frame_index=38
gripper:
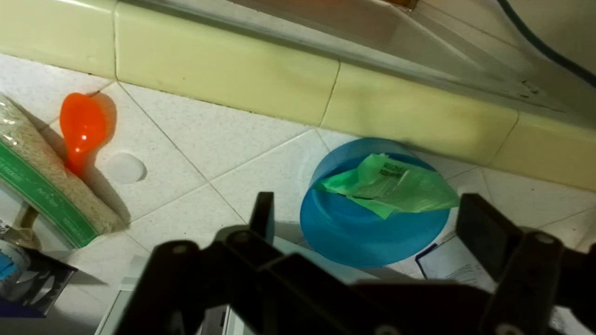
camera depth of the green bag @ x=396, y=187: 0.246 m
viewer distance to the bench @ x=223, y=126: 0.276 m
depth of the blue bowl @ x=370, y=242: 0.324 m
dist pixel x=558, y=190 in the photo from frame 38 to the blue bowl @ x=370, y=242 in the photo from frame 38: 0.185 m
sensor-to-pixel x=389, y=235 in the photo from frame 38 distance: 0.322 m
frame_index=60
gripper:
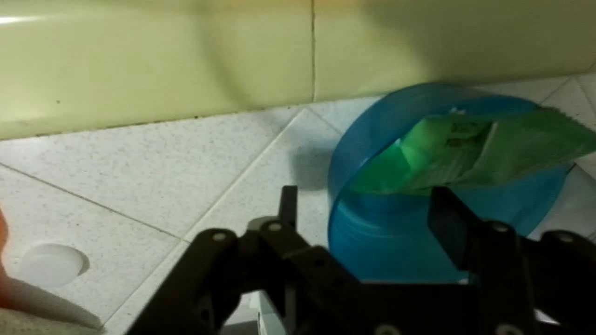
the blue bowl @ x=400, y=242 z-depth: 0.223 m
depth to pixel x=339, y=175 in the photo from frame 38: 0.261 m
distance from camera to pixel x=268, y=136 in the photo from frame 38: 0.282 m
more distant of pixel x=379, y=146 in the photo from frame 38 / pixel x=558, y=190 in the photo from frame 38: pixel x=558, y=190 in the photo from frame 38
